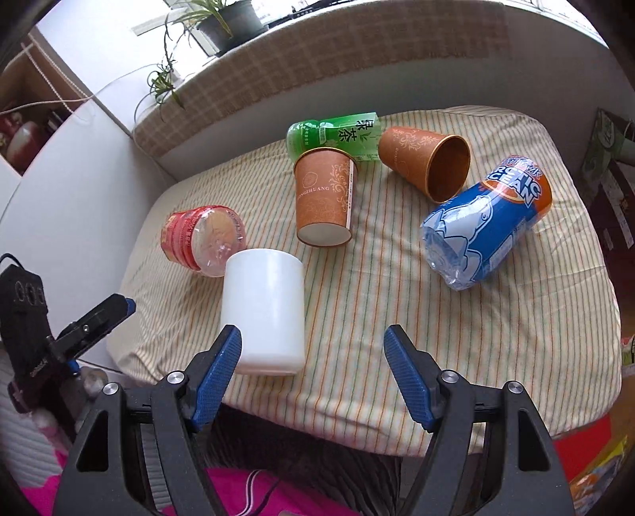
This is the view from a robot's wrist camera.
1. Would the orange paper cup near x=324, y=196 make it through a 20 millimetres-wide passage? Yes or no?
No
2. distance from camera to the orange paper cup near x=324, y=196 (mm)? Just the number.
208
